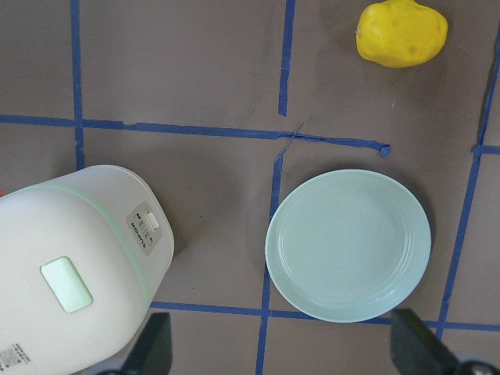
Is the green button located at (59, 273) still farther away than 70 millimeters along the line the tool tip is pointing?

yes

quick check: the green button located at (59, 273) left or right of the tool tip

Going by the photo, left.

